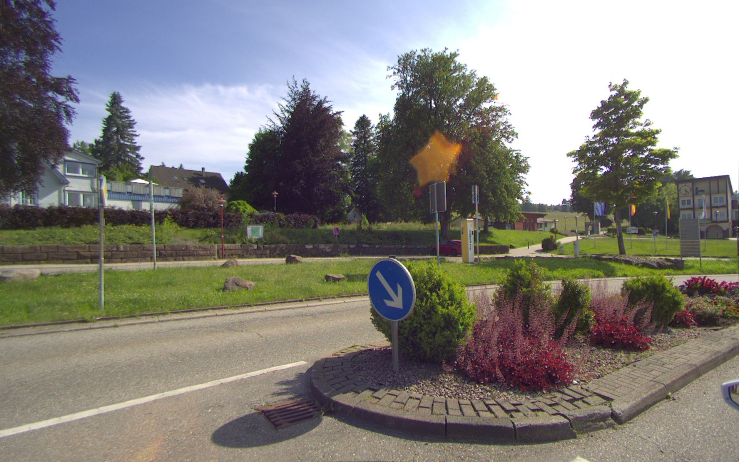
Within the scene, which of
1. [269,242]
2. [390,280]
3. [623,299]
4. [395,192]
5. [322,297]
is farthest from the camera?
[395,192]

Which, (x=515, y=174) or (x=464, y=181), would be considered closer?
(x=464, y=181)

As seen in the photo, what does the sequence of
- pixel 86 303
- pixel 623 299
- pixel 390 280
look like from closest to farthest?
1. pixel 390 280
2. pixel 623 299
3. pixel 86 303

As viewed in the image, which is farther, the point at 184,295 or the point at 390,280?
the point at 184,295

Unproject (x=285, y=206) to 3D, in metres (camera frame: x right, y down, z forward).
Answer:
(-13.37, -4.08, 58.62)

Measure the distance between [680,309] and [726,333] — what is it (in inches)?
31.0

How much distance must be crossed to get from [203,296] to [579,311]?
745 centimetres

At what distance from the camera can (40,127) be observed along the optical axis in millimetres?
17736

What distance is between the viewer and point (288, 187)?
194 ft

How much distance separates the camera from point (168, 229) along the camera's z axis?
76.1 ft

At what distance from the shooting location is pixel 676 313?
6.43 metres

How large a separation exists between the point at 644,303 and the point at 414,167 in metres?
34.9

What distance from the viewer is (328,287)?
33.3 feet

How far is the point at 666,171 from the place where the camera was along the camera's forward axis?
67.1 feet

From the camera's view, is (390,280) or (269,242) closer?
(390,280)

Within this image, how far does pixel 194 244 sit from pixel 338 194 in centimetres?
4506

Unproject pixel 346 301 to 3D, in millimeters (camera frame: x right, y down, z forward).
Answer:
(-630, 1600, 9352)

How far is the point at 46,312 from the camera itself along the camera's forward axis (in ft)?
22.3

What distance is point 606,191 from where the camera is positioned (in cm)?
2212

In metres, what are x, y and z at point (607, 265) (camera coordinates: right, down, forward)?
(11.02, 1.43, 17.74)

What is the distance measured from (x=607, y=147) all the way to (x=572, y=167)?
106 inches

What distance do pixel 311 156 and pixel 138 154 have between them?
35.4 meters

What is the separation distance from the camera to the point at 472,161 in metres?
37.3
